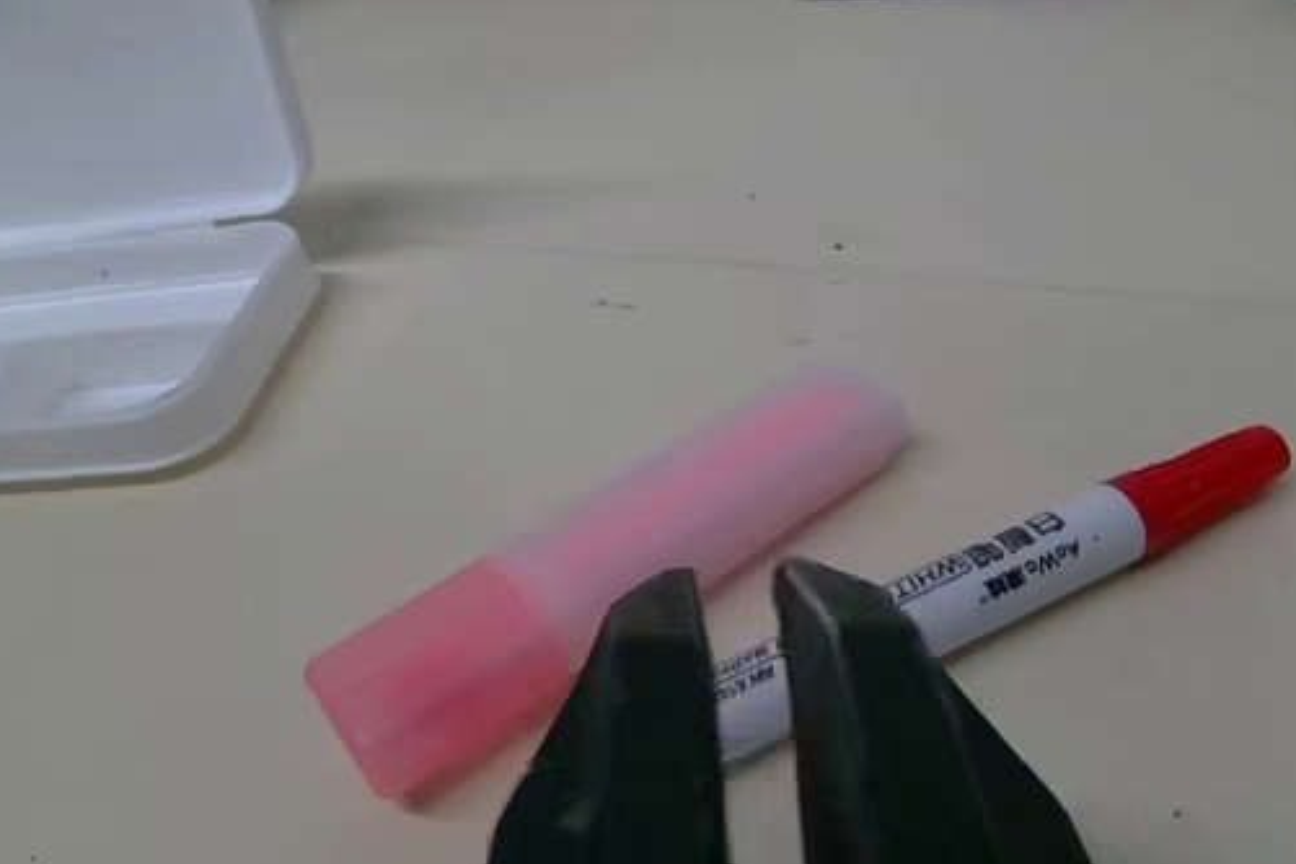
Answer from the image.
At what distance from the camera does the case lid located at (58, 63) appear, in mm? 274 millimetres
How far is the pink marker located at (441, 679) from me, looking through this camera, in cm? 15.6 centimetres
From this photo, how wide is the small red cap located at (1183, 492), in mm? 12 millimetres
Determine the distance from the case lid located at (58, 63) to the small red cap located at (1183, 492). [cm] 29.3 centimetres
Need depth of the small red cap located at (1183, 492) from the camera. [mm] 165 millimetres
